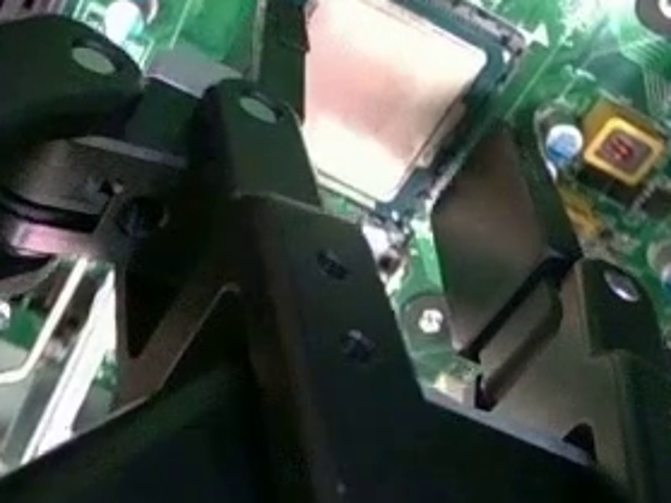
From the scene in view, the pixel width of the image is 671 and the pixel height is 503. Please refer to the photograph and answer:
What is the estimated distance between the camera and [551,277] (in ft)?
0.422

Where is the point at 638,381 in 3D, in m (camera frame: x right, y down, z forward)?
(0.031, 0.013, 0.101)

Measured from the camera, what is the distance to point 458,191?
160mm

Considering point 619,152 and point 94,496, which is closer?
point 94,496

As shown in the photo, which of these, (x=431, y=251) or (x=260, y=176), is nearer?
(x=260, y=176)

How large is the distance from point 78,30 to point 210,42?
0.174 ft

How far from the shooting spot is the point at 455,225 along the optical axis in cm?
15.5

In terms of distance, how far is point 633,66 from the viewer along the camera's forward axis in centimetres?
16.0

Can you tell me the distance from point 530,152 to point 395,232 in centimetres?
3.6

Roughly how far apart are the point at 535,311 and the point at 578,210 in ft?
0.166

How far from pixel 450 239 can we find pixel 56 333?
86mm

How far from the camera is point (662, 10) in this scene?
154 mm

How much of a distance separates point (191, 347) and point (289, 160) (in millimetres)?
24

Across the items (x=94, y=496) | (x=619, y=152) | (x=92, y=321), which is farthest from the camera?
(x=92, y=321)

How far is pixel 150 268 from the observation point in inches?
4.36

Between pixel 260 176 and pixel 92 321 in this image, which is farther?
pixel 92 321

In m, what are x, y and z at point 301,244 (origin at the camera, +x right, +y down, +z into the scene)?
(-0.003, -0.001, 0.090)

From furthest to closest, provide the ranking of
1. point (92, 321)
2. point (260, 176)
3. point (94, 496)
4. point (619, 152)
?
point (92, 321) > point (619, 152) > point (260, 176) > point (94, 496)

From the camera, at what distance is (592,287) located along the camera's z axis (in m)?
0.121

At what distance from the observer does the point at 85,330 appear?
0.596ft

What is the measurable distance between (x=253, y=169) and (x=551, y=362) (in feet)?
0.141

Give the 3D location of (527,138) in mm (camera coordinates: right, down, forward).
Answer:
(31, -19, 155)

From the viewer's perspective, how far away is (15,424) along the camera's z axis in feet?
0.665
